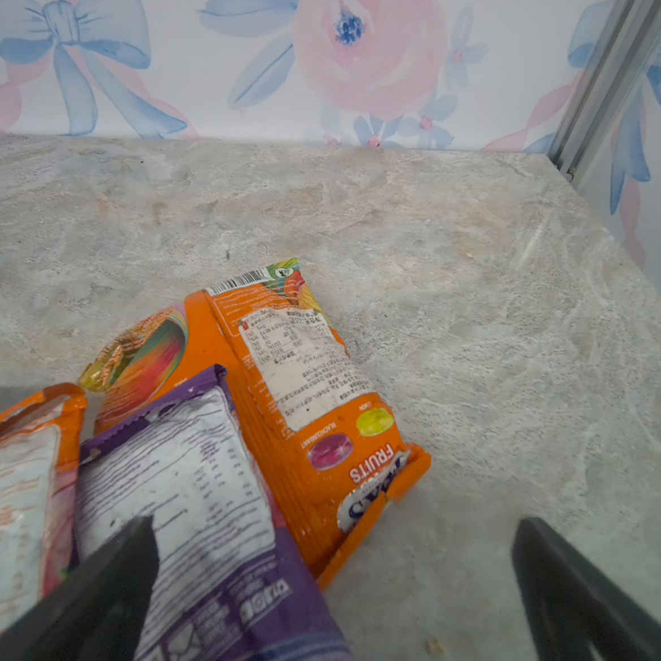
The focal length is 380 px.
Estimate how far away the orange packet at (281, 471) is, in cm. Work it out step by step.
Real size ≈ 13.1 cm
Edges: (171, 308), (343, 563)
Apparent size = √((343 − 171)² + (563 − 308)²) = 308 px
Distance from the camera = focal length × real size ÷ apparent size = 380 × 13.1 ÷ 308 = 16.2 cm
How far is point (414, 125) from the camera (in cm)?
41.5
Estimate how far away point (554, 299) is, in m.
0.262
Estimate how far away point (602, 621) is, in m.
0.064
